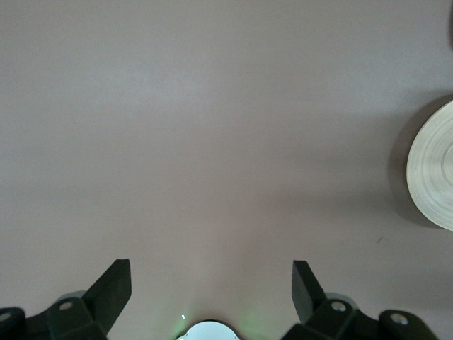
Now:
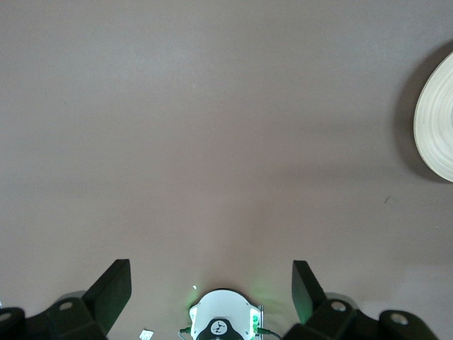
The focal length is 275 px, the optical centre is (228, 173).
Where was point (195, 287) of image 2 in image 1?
[183, 316]
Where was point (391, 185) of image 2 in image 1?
[384, 226]
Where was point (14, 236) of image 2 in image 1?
[2, 250]
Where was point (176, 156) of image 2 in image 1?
[177, 183]
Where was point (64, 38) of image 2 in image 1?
[82, 63]
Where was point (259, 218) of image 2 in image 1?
[254, 250]
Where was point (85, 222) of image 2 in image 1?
[79, 241]
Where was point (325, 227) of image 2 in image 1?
[319, 263]
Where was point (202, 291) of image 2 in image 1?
[190, 322]
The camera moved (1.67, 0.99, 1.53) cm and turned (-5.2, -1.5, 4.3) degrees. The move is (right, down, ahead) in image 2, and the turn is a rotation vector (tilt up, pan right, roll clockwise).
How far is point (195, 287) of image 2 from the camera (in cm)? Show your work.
Same point in image 1: (183, 316)
Lens distortion: small
Corrected for the turn = (183, 316) rotated by (5.2, 1.5, -4.3) degrees = (202, 288)
Shift in x = 202 − 195 = 7 px, too small to triangulate
Depth by eye ≈ 71.8 cm
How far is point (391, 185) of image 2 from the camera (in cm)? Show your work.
Same point in image 1: (384, 226)
Lens distortion: small
Corrected for the turn = (384, 226) rotated by (5.2, 1.5, -4.3) degrees = (394, 189)
Shift in y = 189 − 185 = 4 px, too small to triangulate
Depth by eye ≈ 60.2 cm
